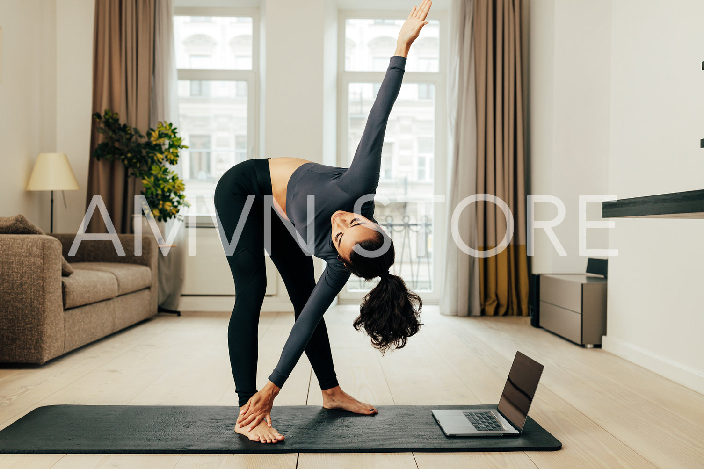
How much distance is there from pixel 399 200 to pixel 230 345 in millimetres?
3022

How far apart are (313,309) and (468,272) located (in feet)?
8.79

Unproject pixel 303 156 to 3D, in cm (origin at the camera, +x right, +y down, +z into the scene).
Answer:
(-38, -61, 388)

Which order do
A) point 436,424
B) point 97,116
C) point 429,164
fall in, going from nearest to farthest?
1. point 436,424
2. point 97,116
3. point 429,164

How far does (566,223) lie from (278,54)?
251 cm

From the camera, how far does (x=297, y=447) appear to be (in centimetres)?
145

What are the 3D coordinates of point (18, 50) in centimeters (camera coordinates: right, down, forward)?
(-238, -131, 354)

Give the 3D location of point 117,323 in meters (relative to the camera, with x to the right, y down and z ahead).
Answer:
(-1.43, 0.54, 3.04)

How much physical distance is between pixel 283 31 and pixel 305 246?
9.37 ft

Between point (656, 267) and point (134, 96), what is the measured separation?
3.73 meters

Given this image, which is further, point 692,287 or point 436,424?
point 692,287

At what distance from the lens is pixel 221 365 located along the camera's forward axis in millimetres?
2395

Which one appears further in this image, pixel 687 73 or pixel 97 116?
pixel 97 116

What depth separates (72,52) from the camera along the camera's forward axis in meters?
3.99

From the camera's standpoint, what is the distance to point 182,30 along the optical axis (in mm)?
4316

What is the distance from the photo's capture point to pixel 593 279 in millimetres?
3010

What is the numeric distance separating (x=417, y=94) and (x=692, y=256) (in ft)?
9.14

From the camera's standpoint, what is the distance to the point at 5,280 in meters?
2.25

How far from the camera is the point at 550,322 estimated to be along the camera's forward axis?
10.5ft

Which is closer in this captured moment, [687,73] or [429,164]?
[687,73]

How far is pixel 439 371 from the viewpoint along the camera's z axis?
2352 millimetres

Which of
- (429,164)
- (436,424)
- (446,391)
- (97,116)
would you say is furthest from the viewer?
(429,164)

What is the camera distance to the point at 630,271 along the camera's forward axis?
99.9 inches
